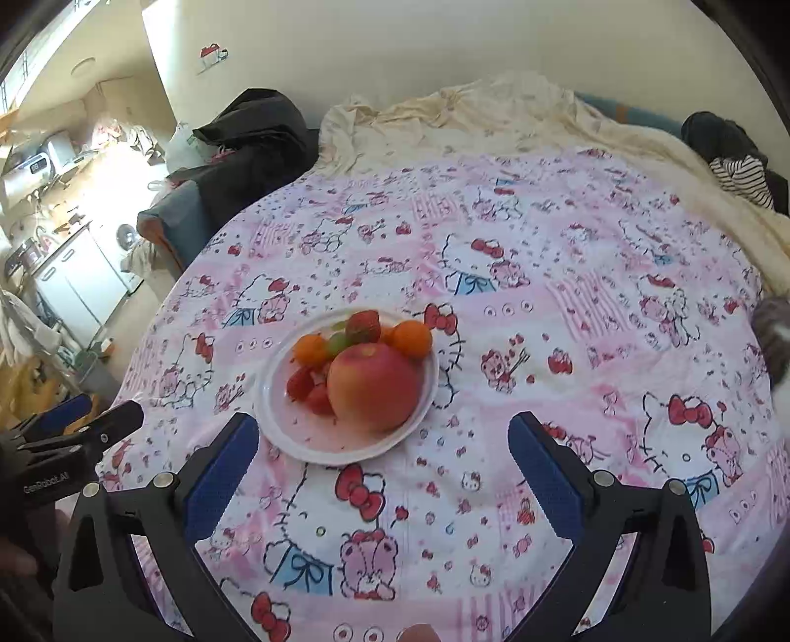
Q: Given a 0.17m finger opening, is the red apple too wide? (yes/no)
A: no
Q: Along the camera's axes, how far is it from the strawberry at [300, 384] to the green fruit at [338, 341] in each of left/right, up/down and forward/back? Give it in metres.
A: right 0.043; up 0.046; back 0.004
